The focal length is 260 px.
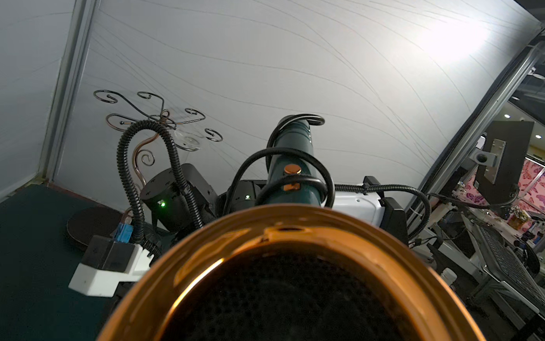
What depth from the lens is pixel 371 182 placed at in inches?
16.82

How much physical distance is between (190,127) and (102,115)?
0.227m

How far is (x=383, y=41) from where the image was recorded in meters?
0.629

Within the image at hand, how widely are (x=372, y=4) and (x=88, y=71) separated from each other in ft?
2.375

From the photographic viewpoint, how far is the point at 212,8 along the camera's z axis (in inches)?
23.61

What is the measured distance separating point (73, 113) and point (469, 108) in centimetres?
108.5

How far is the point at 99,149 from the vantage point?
0.742m

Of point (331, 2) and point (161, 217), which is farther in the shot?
point (331, 2)

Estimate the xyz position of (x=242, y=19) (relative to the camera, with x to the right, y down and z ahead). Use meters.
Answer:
(-0.073, -0.346, 0.609)

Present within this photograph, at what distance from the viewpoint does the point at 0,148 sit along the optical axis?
579mm

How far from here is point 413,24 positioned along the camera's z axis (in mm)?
611

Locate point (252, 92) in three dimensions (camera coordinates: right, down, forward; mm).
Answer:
(-51, -196, 682)

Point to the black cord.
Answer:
(240, 172)

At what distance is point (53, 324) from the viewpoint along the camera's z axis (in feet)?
1.648

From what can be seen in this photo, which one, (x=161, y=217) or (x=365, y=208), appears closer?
(x=161, y=217)

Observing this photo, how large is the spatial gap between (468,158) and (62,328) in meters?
1.028

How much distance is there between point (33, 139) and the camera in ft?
2.179

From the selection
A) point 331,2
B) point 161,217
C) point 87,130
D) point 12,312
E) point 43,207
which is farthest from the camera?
point 87,130
